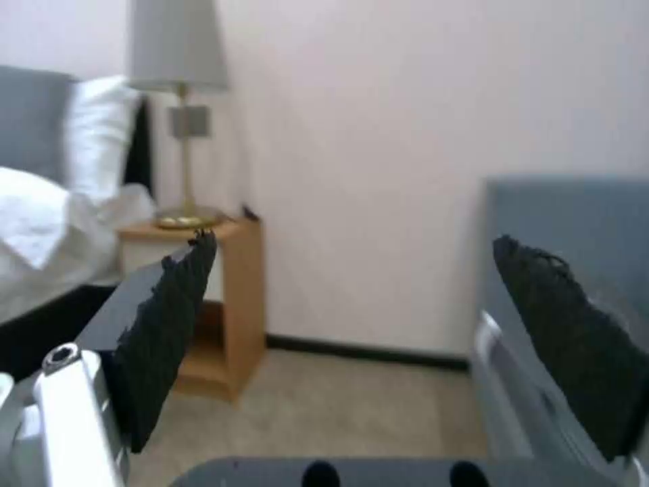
Q: Let me know whether the surface at (201,422) is farther from the camera than 180 centimetres.
A: Nope
Q: If you stretched a string from the surface at (201,422) straight to the surface at (330,355), how long would it be? Roughly is fine.
A: 54 centimetres
Q: depth from camera for the surface at (265,307)
Roughly is fine.
A: 139 centimetres
Q: I wonder if the surface at (330,355) is further away from the camera than the surface at (69,184).
A: Yep
